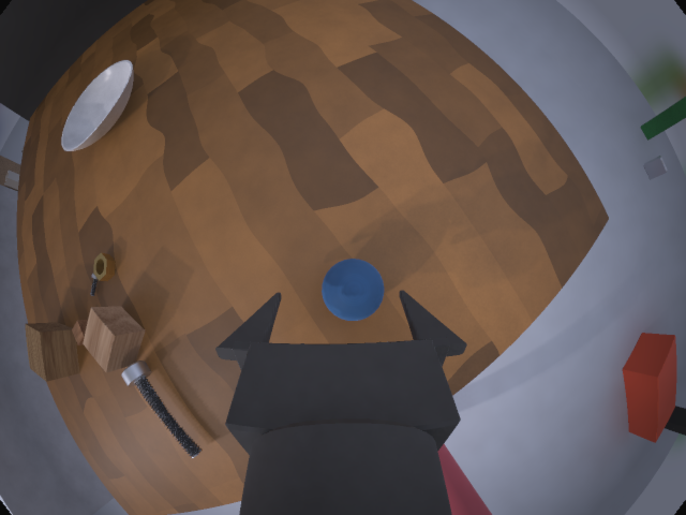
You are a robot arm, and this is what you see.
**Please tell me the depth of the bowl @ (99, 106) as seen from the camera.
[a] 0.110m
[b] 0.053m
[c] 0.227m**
c

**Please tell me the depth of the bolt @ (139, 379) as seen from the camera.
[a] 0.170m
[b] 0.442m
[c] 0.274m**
a

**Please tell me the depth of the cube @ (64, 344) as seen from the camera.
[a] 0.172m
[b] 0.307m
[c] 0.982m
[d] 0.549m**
a

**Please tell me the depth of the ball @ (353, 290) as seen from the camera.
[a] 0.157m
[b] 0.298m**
a

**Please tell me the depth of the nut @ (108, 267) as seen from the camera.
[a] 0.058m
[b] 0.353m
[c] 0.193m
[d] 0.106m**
c

